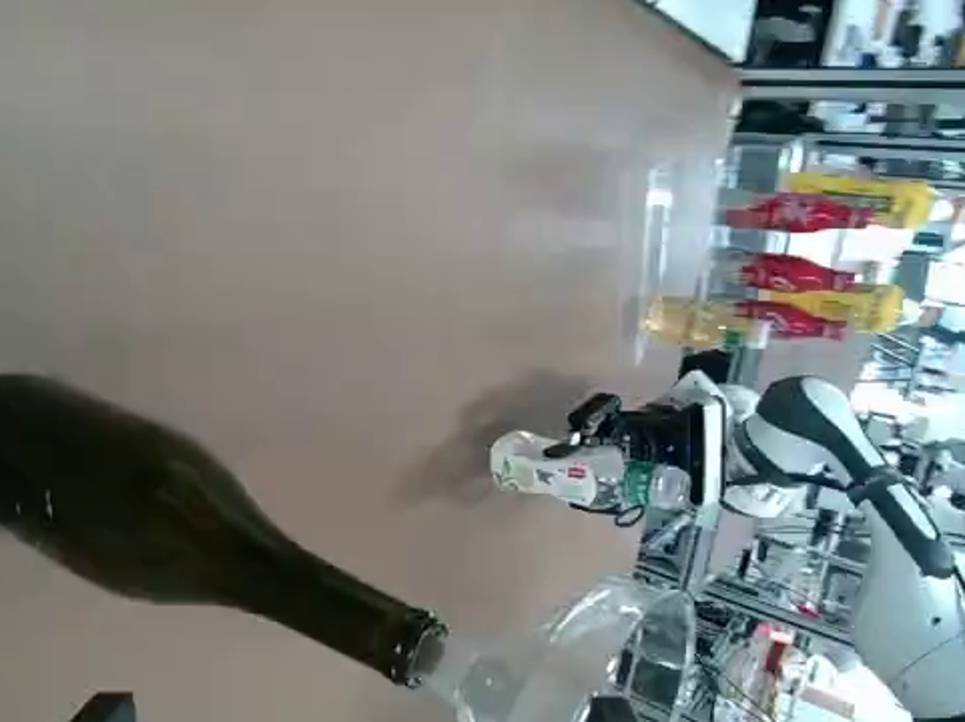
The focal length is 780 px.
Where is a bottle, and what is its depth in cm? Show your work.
Position in the image: (113, 494)
Edges: (166, 600), (223, 467)
Size in pixels = √((223 − 166)² + (600 − 467)²) = 145 px
True size ≈ 6.6 cm
Distance = focal length × true size / size in pixels = 780 × 6.6 / 145 = 35.5 cm
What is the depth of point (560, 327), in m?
0.993
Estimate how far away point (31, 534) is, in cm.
38.9
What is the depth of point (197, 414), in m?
0.557
